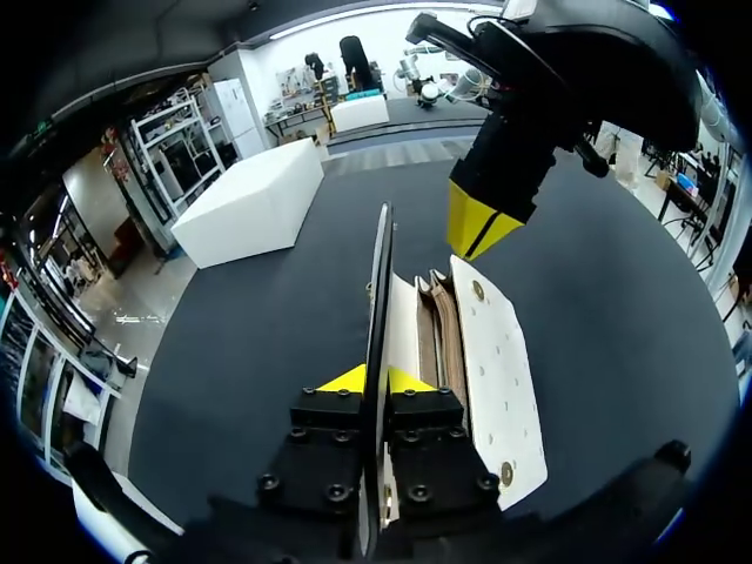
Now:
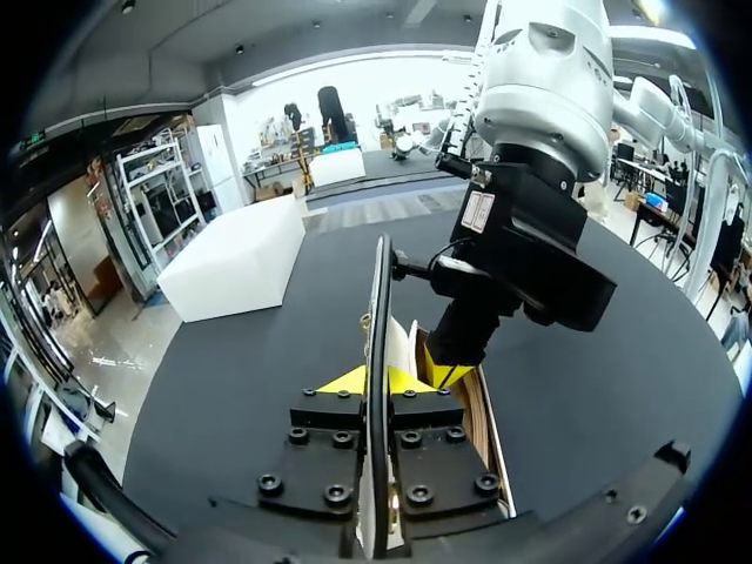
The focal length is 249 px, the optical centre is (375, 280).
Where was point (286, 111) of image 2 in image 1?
[307, 61]
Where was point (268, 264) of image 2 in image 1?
[281, 207]
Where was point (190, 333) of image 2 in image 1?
[205, 279]
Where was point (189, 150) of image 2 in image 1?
[207, 106]
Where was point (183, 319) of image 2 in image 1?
[198, 265]
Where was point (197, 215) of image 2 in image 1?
[219, 167]
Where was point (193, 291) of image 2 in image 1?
[206, 239]
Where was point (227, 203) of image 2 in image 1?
[249, 153]
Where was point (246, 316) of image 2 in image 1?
[259, 259]
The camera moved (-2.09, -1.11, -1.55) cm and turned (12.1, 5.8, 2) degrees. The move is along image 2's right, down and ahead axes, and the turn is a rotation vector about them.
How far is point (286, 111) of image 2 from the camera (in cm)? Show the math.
Match in image 1: (307, 61)
Lens distortion: too large to triangulate
Depth by eye: about 403.1 cm
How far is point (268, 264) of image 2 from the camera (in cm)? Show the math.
Match in image 1: (281, 207)
Lens distortion: too large to triangulate
Depth by eye: about 48.2 cm
